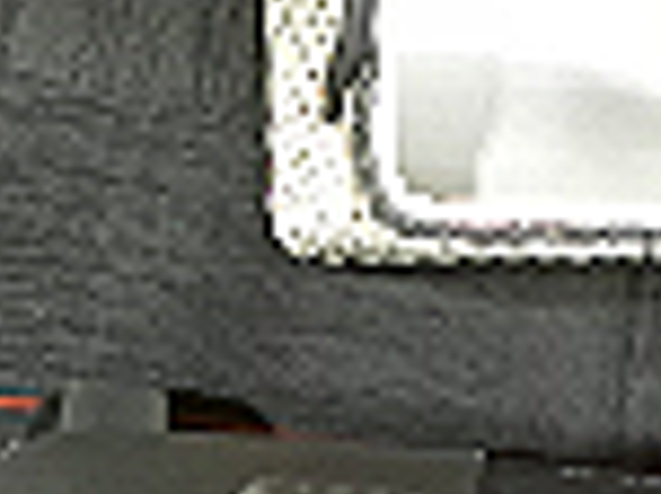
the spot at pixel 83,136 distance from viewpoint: 0.50m
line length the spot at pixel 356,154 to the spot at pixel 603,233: 0.14m
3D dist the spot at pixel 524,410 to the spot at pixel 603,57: 0.27m
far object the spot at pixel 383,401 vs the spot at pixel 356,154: The spot at pixel 383,401
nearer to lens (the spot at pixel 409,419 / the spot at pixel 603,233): The spot at pixel 603,233
